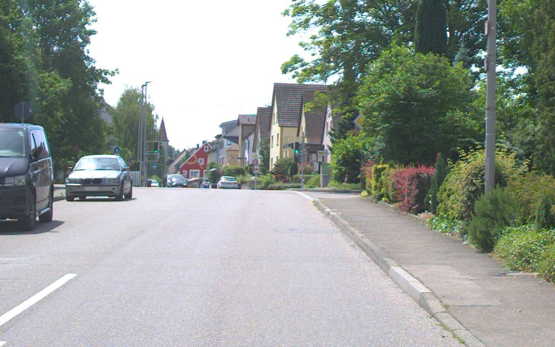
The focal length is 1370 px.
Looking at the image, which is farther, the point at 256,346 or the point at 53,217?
the point at 53,217

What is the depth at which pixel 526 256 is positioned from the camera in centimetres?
1589

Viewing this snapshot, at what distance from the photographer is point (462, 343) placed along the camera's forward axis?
34.8 ft

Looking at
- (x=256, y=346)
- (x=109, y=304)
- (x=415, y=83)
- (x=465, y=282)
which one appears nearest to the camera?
(x=256, y=346)

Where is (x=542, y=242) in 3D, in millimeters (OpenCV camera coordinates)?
(3084, 802, 15883)

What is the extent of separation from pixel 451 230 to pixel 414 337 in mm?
11540

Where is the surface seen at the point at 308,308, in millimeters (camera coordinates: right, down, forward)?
(294, 1254, 12822)

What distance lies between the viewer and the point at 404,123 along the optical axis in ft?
126

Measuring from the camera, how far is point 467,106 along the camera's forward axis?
1507 inches

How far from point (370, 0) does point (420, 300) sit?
50.8 meters

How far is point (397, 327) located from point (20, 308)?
3.42 m

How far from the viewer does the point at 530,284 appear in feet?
46.4

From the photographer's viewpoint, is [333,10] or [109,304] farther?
[333,10]

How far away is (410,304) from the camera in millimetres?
13316

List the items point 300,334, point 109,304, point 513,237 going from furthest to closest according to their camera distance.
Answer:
point 513,237 > point 109,304 > point 300,334

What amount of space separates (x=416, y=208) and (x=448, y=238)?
708 cm

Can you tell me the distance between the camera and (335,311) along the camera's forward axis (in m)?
12.7

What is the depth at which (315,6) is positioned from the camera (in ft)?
216

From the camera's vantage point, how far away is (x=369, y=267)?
1756 centimetres

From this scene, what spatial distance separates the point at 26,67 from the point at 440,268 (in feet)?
129

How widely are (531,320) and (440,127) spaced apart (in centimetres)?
2662

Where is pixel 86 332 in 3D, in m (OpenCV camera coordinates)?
(-1.51, 1.25, 10.84)
